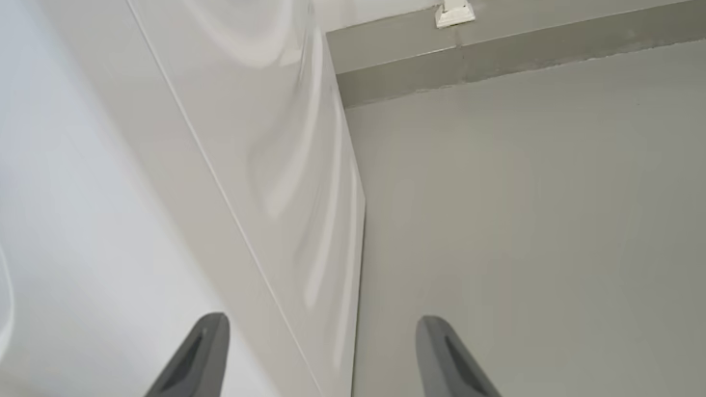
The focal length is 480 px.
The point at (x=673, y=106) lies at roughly 28.6 inches from the camera.
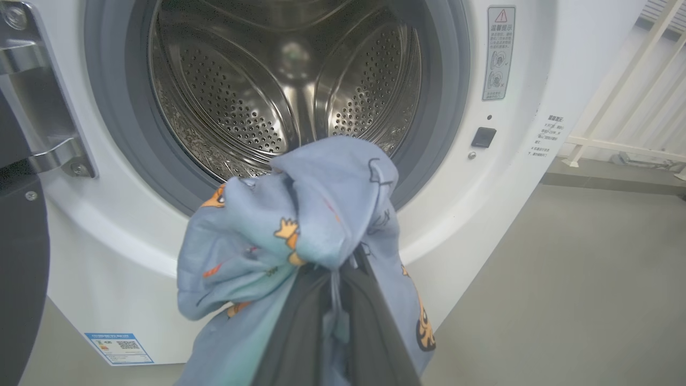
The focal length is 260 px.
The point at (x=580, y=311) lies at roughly 25.4 inches from the camera.
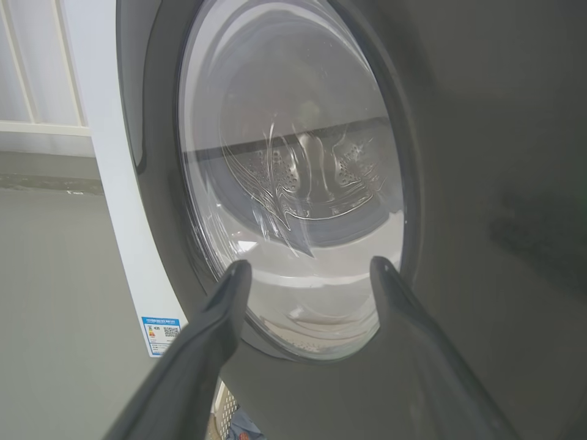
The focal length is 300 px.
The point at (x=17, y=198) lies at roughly 45.4 inches from the camera.
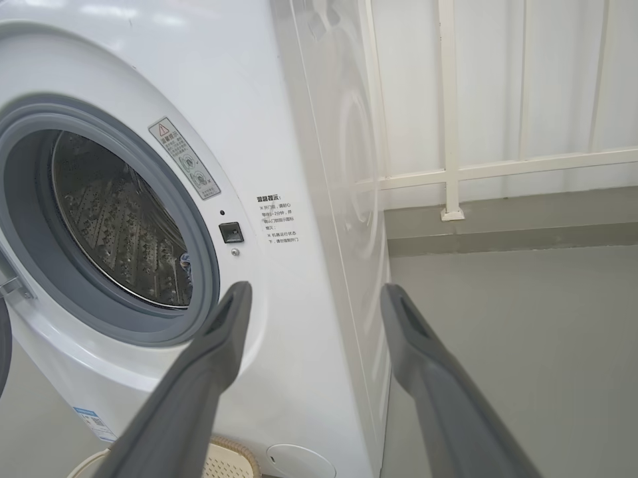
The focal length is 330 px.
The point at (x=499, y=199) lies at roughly 45.0 inches from the camera.
